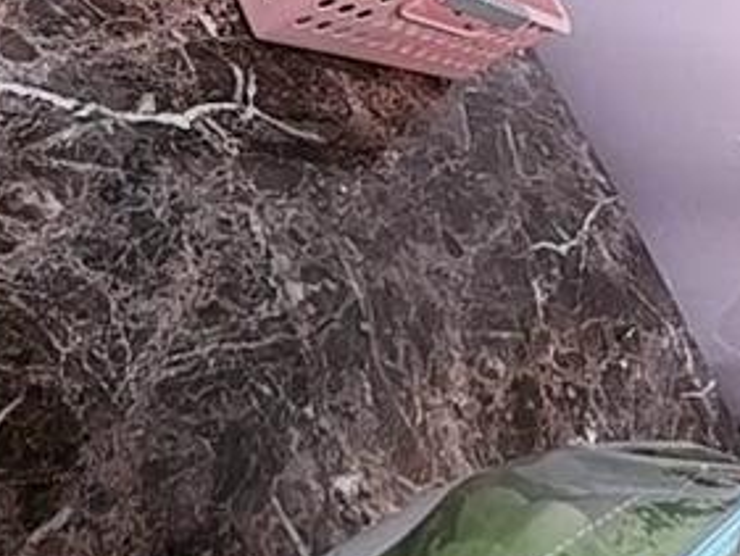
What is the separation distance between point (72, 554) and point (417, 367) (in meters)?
0.198

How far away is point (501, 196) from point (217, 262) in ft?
0.829

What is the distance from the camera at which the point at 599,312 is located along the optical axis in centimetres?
57.9

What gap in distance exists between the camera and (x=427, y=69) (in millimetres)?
528

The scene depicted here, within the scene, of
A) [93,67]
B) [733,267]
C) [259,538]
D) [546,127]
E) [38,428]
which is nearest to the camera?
[38,428]

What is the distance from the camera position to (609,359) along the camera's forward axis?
55.9cm

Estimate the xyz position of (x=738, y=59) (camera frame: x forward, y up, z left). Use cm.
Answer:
(70.8, 18.8, -31.0)

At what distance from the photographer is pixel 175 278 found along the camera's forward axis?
31.9 centimetres

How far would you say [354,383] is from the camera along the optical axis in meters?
0.366

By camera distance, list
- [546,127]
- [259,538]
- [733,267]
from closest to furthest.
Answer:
[259,538]
[546,127]
[733,267]

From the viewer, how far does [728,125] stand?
2.376 feet

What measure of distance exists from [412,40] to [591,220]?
0.739ft

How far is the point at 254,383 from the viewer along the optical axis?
1.061 feet

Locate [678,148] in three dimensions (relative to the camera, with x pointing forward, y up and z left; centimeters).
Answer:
(75.2, 11.5, -26.7)

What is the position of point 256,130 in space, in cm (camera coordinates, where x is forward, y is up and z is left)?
(39.5, 6.5, 5.0)

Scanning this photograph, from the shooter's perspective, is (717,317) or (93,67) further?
(717,317)

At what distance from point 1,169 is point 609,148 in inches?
24.02

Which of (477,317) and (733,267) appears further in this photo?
(733,267)

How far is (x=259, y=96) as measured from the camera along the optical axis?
1.334 ft

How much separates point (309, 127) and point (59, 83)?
0.138 meters

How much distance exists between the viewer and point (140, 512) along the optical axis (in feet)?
0.862

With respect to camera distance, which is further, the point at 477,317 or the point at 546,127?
the point at 546,127

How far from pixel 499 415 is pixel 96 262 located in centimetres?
22.1
